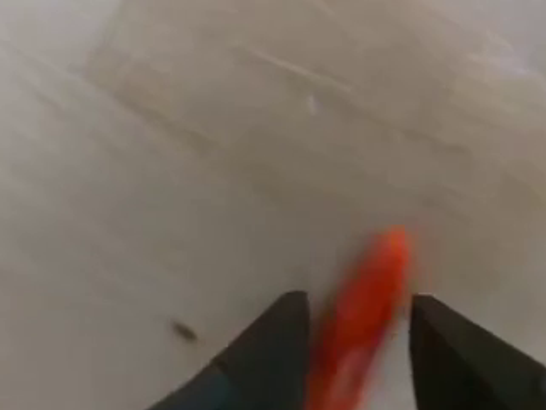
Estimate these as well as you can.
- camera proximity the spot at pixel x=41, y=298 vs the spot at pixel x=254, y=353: spot at pixel x=254, y=353
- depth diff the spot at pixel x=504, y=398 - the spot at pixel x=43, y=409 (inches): -2.3
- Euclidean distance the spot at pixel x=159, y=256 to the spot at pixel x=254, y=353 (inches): 1.5
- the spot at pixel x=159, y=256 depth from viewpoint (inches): 4.2
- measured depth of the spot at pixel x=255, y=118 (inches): 3.7
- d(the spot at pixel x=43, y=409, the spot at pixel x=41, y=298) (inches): 1.1
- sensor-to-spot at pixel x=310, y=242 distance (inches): 4.1
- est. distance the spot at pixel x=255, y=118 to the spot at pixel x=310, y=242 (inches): 1.0
